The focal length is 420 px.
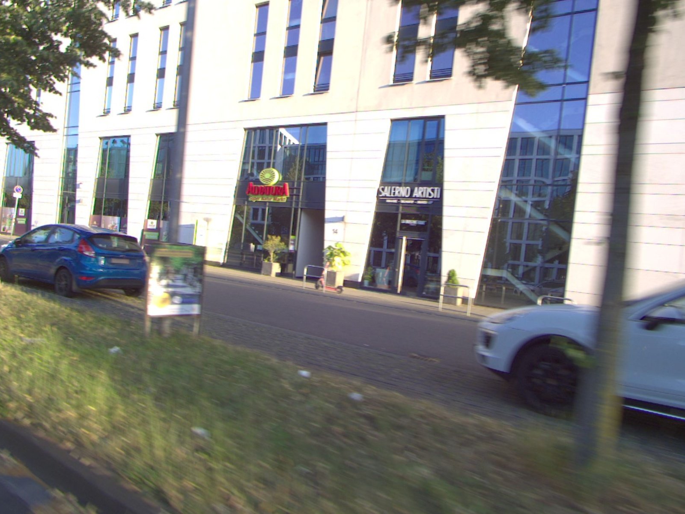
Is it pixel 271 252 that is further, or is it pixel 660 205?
pixel 271 252

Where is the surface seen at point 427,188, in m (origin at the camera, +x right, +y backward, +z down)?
(3.33, -16.59, -2.57)

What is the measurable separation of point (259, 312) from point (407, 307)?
513 centimetres

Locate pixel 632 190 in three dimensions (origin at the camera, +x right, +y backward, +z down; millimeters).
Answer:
(1771, -2597, -388)

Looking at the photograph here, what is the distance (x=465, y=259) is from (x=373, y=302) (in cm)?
445

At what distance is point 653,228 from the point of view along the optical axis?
42.9ft

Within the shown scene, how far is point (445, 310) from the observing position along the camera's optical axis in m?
13.3

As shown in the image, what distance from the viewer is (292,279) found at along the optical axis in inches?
764

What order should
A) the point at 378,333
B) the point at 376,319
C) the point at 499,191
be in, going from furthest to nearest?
the point at 499,191 > the point at 376,319 > the point at 378,333

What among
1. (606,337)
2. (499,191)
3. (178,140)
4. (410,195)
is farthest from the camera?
(410,195)

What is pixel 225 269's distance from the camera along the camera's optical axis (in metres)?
20.7

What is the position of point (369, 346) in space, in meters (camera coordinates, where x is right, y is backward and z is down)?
(0.48, -7.45, 1.52)

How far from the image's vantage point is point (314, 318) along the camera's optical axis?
9696 millimetres

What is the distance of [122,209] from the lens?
25.9 m

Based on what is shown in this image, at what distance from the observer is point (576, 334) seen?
14.4ft

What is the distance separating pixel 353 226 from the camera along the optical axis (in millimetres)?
18051

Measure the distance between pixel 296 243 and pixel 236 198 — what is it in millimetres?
4330

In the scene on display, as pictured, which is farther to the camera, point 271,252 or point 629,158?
point 271,252

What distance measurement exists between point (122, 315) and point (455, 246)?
1207 centimetres

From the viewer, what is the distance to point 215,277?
54.4 feet

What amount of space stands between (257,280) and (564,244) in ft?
37.1

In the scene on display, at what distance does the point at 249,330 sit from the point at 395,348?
2605 mm

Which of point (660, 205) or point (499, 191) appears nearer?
point (660, 205)
